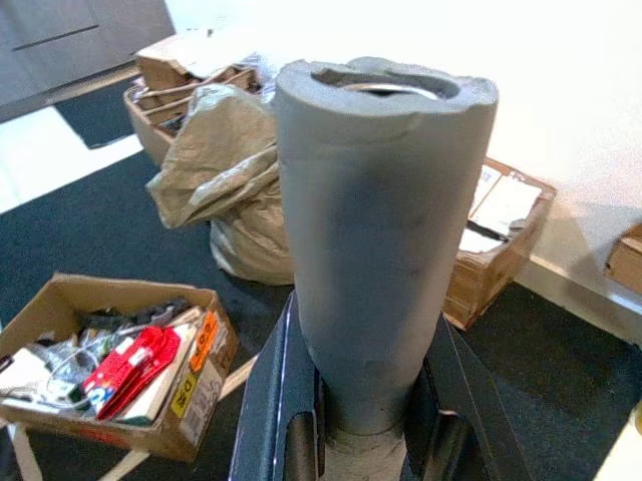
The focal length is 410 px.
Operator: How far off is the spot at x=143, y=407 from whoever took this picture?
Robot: About 752 millimeters from the camera.
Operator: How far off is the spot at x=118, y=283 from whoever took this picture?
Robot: About 973 millimeters from the camera.
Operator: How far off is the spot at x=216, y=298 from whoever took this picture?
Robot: About 915 millimeters from the camera.
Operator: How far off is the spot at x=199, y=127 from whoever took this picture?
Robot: About 910 millimeters from the camera.
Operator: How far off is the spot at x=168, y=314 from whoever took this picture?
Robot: About 920 millimeters from the camera.
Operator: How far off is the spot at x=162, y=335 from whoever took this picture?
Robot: About 871 millimeters from the camera.
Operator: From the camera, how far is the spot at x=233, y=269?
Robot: It's roughly 1116 millimeters from the lens.
